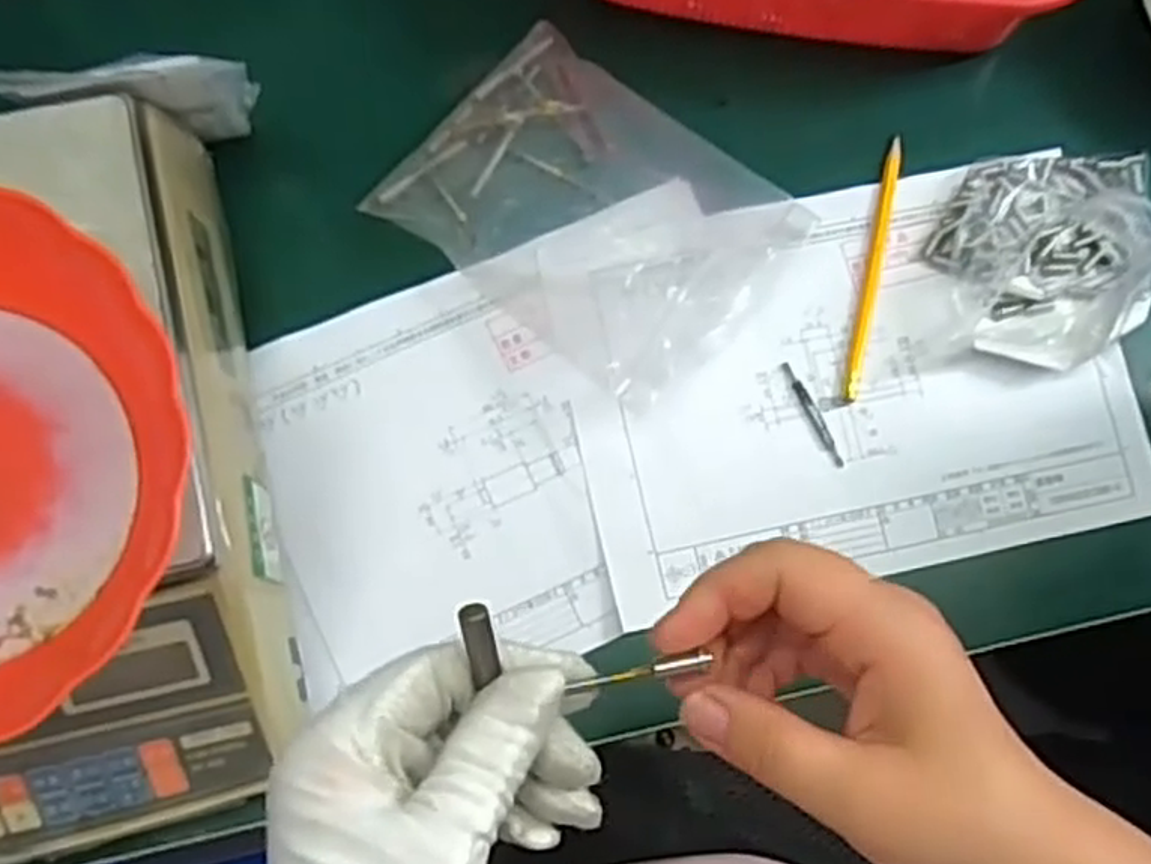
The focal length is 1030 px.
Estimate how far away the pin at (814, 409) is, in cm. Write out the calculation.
Opposite edges: (783, 362), (842, 466)
True size across the line of sight ≈ 6.4 cm
Apparent size = √((842 - 783)² + (466 - 362)²) = 120 px
Distance from the camera = focal length × true size / apparent size = 1030 × 6.4 / 120 = 54.9 cm
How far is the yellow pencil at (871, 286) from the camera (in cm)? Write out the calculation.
Opposite edges: (899, 139), (846, 404)
True size across the line of sight ≈ 14.7 cm
Apparent size = √((899 - 846)² + (404 - 139)²) = 270 px
Distance from the camera = focal length × true size / apparent size = 1030 × 14.7 / 270 = 56.1 cm
